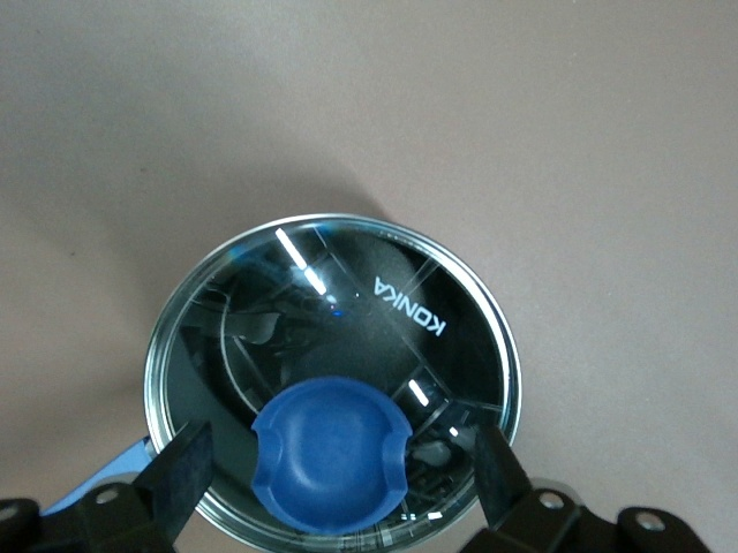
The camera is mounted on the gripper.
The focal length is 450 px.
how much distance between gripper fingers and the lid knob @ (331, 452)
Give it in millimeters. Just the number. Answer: 6
